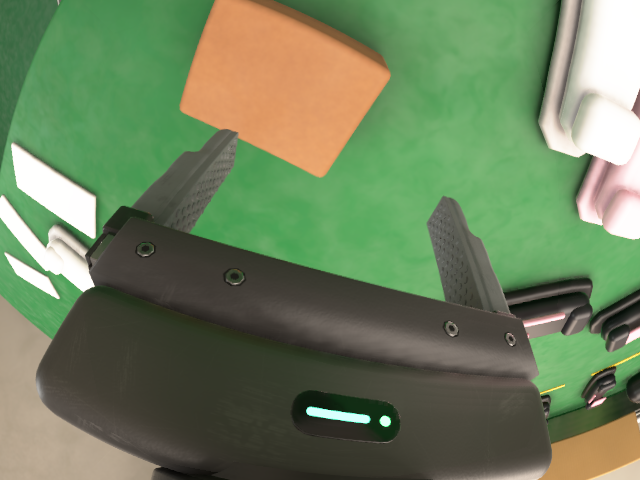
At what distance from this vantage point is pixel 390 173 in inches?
12.23

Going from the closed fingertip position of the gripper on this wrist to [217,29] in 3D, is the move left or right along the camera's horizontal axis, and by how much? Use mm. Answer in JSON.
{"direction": "left", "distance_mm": 77}

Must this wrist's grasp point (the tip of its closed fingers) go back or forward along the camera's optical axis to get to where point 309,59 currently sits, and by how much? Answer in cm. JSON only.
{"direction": "forward", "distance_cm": 2.3}

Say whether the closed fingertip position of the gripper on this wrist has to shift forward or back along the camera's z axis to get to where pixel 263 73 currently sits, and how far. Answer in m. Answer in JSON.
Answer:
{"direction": "forward", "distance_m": 0.032}

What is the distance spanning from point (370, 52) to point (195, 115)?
140 millimetres

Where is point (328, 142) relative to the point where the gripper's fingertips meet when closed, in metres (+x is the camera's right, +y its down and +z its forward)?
(-0.004, -0.039, 0.063)

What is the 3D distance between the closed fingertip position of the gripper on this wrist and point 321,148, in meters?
0.077

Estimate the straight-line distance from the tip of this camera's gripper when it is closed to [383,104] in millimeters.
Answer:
155

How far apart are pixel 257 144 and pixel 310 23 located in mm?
98

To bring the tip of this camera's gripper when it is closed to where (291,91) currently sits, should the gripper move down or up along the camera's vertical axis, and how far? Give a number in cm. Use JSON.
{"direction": "up", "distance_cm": 6.9}

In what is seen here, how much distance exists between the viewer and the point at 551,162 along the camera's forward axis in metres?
0.265

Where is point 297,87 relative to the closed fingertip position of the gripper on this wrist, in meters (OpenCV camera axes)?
(-0.025, -0.071, 0.037)

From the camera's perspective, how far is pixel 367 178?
1.045 feet

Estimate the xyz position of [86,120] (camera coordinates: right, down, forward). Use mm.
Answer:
(-303, -155, 295)

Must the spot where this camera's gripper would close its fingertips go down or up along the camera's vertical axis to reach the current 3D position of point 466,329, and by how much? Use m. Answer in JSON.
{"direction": "down", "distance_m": 0.052}

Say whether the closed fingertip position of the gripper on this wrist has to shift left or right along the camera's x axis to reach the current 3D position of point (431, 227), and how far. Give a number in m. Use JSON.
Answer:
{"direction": "right", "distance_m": 0.048}

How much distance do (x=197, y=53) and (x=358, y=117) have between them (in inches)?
4.83

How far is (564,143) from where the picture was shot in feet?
0.746

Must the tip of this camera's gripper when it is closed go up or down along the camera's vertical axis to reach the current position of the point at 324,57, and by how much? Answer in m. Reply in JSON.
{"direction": "up", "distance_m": 0.085}

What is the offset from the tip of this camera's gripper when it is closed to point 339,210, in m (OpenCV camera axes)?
(0.013, -0.003, 0.203)
